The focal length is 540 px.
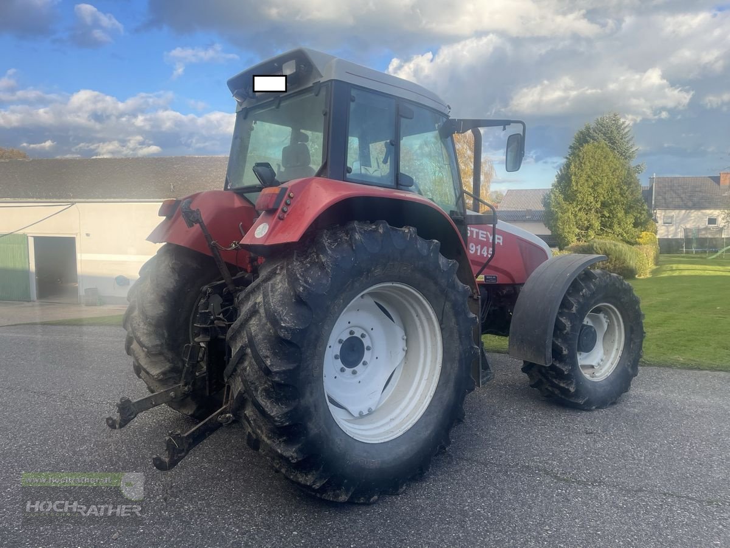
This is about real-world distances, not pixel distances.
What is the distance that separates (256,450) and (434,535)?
0.97 meters

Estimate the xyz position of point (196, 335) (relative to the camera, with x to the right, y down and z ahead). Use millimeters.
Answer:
(-1088, 396, 3477)

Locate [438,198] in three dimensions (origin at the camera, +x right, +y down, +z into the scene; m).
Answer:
(0.57, -0.58, 4.16)

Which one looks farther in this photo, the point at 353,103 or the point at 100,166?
the point at 100,166

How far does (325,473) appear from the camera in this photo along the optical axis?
8.84ft

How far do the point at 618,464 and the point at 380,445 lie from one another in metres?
1.60

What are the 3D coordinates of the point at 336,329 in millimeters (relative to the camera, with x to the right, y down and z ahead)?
(-165, 325, 3135)

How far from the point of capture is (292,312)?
2582 mm

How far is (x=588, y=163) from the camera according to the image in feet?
79.8

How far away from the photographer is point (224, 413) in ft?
9.89

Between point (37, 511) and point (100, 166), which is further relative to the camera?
point (100, 166)

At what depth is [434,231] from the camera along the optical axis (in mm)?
3646

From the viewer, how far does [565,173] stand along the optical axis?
2595cm

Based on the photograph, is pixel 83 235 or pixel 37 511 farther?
pixel 83 235

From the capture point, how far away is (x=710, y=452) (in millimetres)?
3629

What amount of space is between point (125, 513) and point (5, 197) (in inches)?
860

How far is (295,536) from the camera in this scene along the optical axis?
2598 millimetres

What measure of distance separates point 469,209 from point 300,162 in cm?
173

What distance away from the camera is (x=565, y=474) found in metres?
3.28

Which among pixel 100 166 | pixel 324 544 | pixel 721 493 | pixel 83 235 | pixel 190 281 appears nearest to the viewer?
pixel 324 544

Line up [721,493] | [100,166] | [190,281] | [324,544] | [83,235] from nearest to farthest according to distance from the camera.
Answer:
[324,544], [721,493], [190,281], [83,235], [100,166]

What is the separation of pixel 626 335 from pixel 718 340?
389 centimetres

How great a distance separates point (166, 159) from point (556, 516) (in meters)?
24.7
